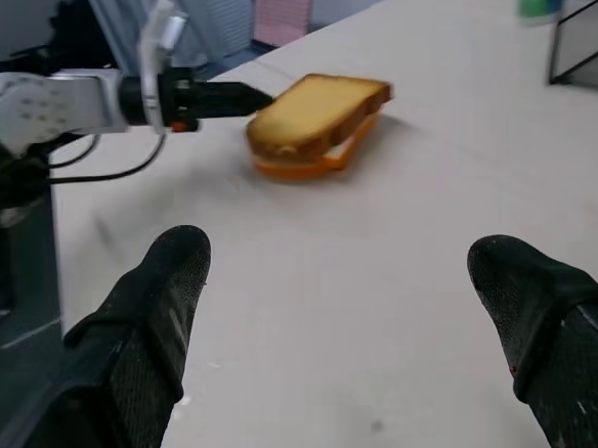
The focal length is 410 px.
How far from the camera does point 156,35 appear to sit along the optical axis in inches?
14.03

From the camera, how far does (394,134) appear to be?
16.61 inches

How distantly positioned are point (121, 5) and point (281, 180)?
1.14 m

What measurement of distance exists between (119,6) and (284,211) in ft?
3.88

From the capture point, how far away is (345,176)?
0.39m

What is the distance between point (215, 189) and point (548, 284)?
38.4cm

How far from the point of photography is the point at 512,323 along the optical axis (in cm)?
8.5

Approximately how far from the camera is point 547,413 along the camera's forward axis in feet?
0.24

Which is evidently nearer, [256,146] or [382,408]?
[382,408]

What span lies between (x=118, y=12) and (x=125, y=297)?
1.42m

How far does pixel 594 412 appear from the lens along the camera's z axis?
2.40 inches

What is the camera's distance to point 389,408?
8.69 inches

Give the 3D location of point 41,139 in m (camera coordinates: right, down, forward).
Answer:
(-0.220, -0.072, 0.340)

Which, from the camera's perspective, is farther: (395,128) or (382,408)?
(395,128)

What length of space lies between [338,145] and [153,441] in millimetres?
324

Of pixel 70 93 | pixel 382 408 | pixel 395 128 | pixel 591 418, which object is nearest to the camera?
pixel 591 418

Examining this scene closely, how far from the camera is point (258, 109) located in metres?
0.40

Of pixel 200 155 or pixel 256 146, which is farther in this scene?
pixel 200 155

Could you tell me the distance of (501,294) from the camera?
88mm

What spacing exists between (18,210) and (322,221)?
26.4cm

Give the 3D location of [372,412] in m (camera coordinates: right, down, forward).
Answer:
(0.041, 0.105, 0.222)

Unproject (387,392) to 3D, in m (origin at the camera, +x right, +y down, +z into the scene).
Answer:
(0.051, 0.096, 0.228)

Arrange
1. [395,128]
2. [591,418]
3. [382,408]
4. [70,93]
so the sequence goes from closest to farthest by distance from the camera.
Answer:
1. [591,418]
2. [382,408]
3. [70,93]
4. [395,128]
